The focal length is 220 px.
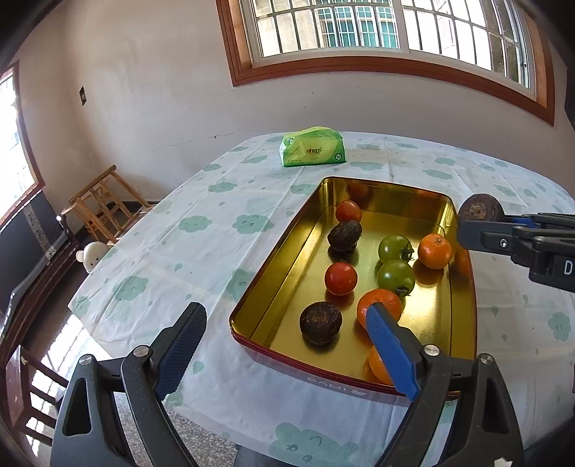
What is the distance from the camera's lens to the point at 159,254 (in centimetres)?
29.6

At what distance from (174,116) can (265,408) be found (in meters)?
1.427

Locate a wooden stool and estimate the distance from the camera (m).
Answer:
(104,205), 0.934 m

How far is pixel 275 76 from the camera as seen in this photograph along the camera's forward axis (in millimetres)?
738

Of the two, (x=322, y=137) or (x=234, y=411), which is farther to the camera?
(x=322, y=137)

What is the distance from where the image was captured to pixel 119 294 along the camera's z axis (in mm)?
243

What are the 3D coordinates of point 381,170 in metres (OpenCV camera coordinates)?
(0.188, -0.147, 0.393)

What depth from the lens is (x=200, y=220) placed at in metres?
0.349

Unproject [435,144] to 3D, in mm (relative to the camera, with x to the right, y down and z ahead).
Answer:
(442, -295, 500)

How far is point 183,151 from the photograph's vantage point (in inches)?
46.97

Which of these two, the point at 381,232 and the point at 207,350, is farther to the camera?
the point at 381,232

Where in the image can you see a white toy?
(92, 253)

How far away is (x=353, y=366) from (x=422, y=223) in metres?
0.211

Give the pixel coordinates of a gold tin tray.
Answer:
[288,230]

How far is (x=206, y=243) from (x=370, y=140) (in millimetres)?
515

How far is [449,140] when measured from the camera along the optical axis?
0.636m

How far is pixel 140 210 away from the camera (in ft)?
3.872

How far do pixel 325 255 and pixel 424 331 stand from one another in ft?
0.448

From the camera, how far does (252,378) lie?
156 millimetres

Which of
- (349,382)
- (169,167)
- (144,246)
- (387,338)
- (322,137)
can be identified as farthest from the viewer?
(169,167)

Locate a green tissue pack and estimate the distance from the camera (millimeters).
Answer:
(313, 146), 423 millimeters
